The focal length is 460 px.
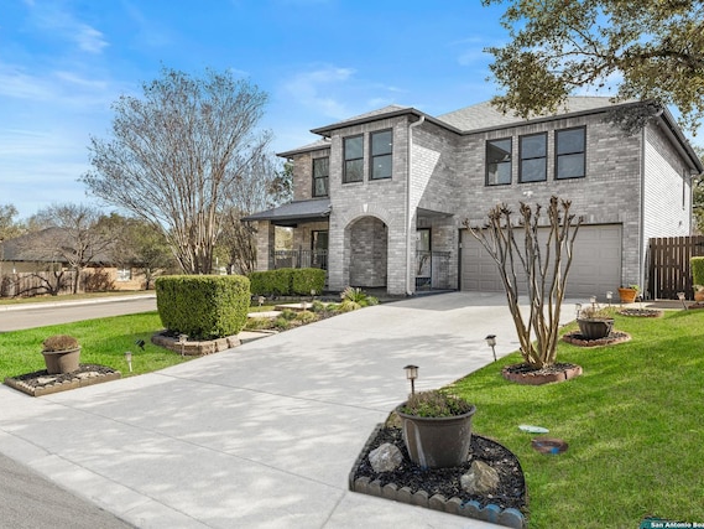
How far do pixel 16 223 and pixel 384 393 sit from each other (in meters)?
49.8

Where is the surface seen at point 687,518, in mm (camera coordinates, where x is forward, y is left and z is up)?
(2906, -2141, -1619)

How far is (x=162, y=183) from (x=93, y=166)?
289 cm

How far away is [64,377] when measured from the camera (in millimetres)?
7348

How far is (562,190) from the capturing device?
15.0 metres

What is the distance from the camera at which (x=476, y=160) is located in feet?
55.3

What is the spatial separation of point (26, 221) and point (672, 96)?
5573cm

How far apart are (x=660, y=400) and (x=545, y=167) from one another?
1212 centimetres

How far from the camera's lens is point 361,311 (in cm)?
1248

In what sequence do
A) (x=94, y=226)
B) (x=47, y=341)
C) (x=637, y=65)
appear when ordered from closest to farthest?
(x=47, y=341) < (x=637, y=65) < (x=94, y=226)

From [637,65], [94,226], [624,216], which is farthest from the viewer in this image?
[94,226]

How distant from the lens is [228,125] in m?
15.2

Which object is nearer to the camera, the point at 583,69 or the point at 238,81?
the point at 583,69

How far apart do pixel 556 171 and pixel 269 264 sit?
11306mm

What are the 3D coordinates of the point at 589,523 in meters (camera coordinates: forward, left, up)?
(2.94, -1.53, -1.66)

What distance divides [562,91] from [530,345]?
6.70m

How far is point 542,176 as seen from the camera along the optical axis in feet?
51.0

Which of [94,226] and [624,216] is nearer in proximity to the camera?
[624,216]

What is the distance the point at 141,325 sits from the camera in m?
12.0

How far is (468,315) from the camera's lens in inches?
447

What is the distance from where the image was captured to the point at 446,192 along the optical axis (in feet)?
55.5

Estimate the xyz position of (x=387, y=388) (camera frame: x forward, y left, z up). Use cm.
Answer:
(628, -49, -168)

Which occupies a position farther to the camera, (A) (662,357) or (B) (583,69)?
(B) (583,69)
